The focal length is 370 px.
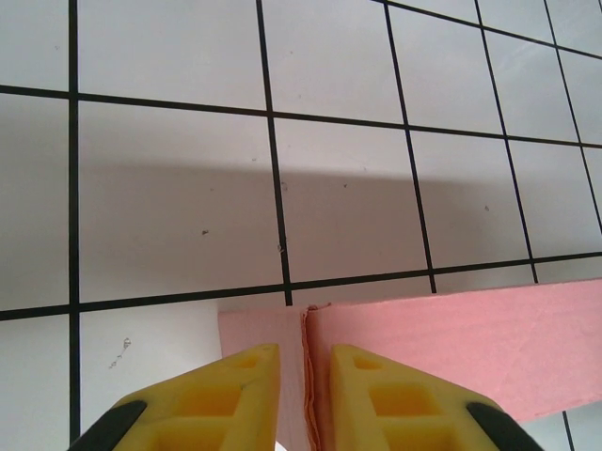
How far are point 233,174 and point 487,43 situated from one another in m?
0.258

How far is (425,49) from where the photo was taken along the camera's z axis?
280mm

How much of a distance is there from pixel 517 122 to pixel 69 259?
0.334 m

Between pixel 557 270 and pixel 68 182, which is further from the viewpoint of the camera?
pixel 557 270

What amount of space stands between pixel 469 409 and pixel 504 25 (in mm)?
372

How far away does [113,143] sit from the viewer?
18.0 centimetres

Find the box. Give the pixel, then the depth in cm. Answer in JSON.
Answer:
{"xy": [442, 352], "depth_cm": 10.6}

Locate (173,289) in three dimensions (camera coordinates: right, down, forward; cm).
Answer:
(-6.0, 3.0, 17.7)

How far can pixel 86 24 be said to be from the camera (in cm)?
18.6

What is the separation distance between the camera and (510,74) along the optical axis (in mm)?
316

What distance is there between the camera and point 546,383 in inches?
4.75

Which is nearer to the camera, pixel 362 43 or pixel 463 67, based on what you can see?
pixel 362 43

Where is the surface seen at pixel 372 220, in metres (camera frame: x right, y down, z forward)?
(0.046, -0.005, 0.230)

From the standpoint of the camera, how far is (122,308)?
0.167 metres

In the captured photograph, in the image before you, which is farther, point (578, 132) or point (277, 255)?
point (578, 132)

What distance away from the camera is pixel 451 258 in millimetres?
249

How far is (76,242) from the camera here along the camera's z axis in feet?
0.542
